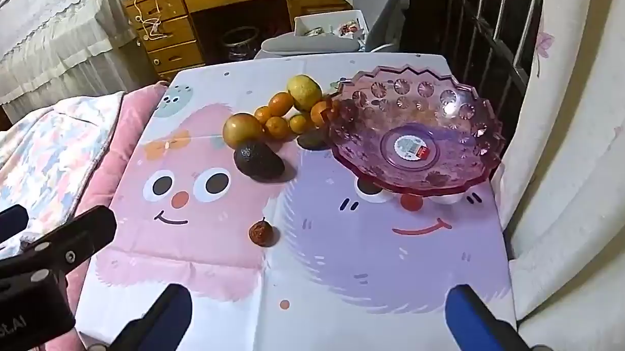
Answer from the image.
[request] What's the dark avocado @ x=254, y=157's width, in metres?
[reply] About 0.054 metres, judging by the image.
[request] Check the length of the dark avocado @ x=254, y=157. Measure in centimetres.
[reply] About 7.6 centimetres, I think.
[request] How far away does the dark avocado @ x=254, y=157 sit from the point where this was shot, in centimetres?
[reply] Roughly 46.0 centimetres from the viewpoint.
